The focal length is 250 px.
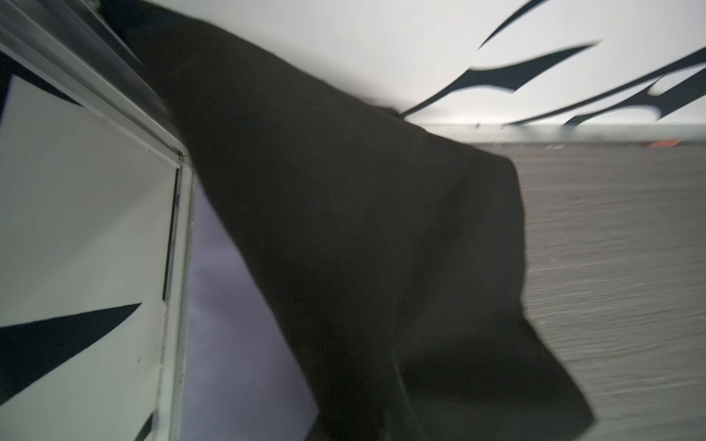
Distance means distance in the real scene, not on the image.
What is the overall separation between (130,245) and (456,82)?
30.0 centimetres

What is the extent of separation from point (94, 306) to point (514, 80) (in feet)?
1.199

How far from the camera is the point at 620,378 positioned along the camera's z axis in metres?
0.215

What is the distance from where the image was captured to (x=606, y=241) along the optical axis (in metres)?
0.244

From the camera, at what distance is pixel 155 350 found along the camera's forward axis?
221mm

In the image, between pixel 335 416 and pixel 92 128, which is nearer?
pixel 335 416

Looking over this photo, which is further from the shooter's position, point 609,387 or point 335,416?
point 609,387

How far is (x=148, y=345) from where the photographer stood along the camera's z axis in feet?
0.699

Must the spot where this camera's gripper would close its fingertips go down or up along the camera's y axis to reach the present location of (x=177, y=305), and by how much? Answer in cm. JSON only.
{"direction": "down", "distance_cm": 3.3}

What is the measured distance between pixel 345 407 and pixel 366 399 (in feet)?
0.080

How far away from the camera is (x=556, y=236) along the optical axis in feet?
0.788

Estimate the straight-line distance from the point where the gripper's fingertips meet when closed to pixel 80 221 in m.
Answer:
0.204

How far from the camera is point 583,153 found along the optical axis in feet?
0.872

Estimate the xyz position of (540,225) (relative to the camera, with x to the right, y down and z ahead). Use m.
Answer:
(0.177, 0.012, 0.241)

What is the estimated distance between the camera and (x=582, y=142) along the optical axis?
0.270 metres

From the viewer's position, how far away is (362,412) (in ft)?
0.259

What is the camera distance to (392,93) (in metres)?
0.219

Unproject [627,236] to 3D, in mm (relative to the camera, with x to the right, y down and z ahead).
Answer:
(270, 23, 248)

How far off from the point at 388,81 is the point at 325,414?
0.209 metres

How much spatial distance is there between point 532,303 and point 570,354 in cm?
4.9

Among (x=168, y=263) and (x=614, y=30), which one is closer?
(x=614, y=30)

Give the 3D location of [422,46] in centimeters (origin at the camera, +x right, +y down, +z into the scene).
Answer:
(4.6, -11.2, 17.9)

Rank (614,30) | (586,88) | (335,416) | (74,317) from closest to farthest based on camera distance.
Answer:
1. (335,416)
2. (74,317)
3. (614,30)
4. (586,88)

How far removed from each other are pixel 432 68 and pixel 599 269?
9.36 inches

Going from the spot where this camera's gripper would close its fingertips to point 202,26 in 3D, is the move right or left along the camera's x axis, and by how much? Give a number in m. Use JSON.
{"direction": "left", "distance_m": 0.094}

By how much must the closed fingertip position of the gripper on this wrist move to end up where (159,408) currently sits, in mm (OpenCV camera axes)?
(-177, 113, 124)

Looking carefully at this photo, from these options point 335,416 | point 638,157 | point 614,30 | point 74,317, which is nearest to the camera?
point 335,416
